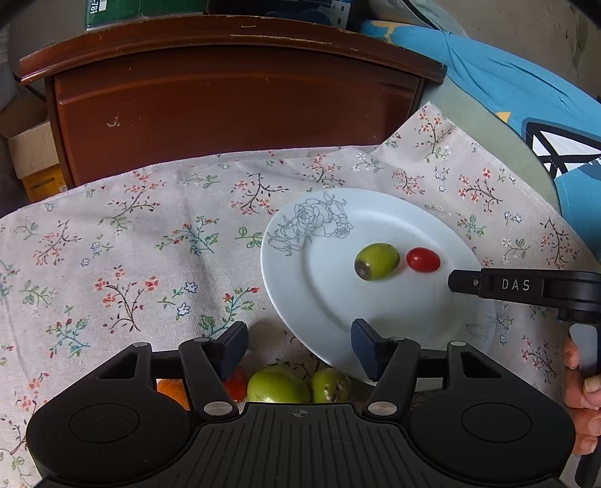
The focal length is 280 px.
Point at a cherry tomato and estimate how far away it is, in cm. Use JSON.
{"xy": [422, 259], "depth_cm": 22.1}
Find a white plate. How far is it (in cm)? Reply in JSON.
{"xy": [314, 239], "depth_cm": 22.2}
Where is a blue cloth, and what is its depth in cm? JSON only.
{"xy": [502, 80], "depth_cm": 21.6}
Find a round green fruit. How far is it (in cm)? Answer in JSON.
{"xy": [274, 383], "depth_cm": 13.5}
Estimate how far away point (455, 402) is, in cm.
5.8
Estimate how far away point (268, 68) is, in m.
0.232
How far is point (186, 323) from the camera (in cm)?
16.4
